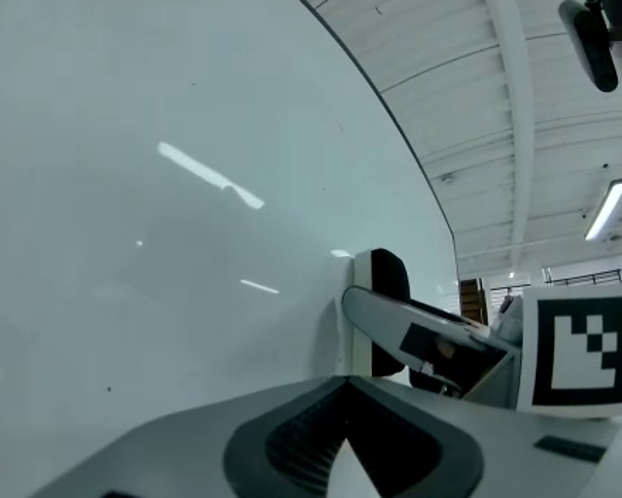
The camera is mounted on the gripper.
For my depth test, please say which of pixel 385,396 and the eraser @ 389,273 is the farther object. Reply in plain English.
In this photo, of pixel 385,396 and the eraser @ 389,273, the more distant one is the eraser @ 389,273.
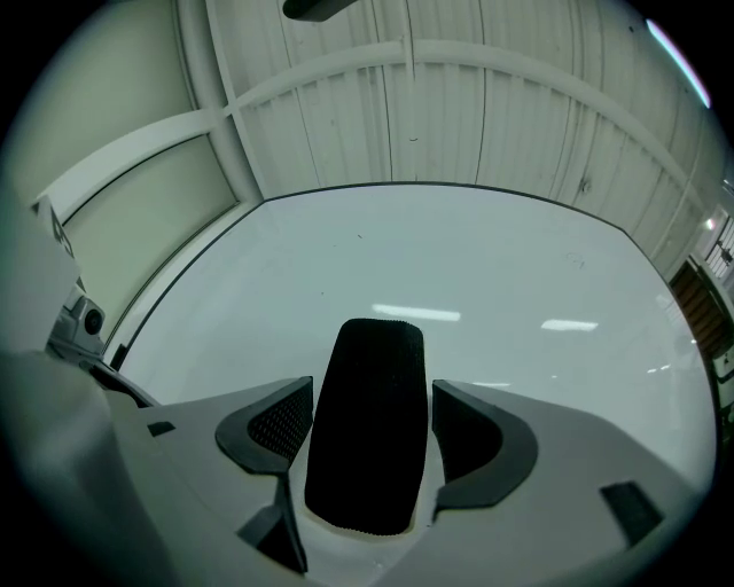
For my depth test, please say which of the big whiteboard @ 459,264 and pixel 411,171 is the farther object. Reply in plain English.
In this photo, of the big whiteboard @ 459,264 and pixel 411,171, the more distant one is pixel 411,171.
